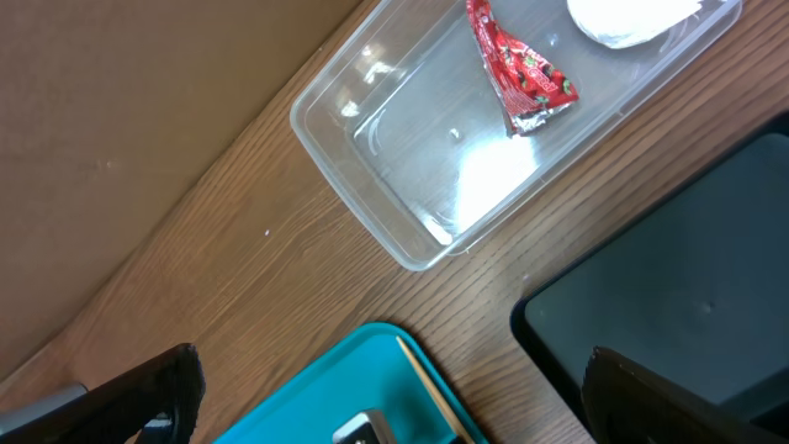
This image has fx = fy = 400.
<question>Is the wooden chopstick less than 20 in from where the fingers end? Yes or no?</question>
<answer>yes</answer>
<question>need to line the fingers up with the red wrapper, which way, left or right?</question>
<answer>right</answer>
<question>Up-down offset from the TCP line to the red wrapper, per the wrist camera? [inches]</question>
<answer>1.1 in up</answer>
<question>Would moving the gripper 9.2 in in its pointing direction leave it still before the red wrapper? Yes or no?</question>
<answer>yes</answer>
